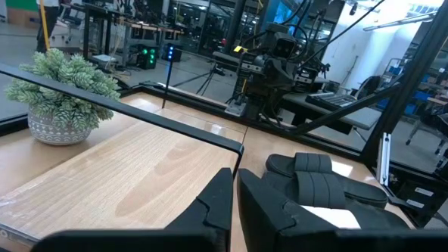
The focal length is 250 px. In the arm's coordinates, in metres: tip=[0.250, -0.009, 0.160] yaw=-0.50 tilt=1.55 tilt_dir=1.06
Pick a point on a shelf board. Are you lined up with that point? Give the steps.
Shelf board: pixel (121, 174)
Going straight down, the gripper lands: below the picture
Error right in the picture ≈ -0.097 m
Error up in the picture ≈ 0.175 m
Picture right, in the arm's axes = (cos(yaw), sin(yaw)) = (cos(-0.50), sin(-0.50)) = (0.878, -0.479)
Picture up, in the arm's axes = (-sin(yaw), cos(yaw)) = (0.479, 0.878)
Move = error right * picture right + error up * picture up = -0.097 * (0.878, -0.479) + 0.175 * (0.479, 0.878) = (-0.001, 0.200) m
New position = tip + move = (0.250, -0.009) + (-0.001, 0.200) = (0.249, 0.191) m
Length of the move = sqrt((-0.001)^2 + 0.200^2) = 0.200 m
Lined up (within 0.02 m)? 0.200 >= 0.02, so no
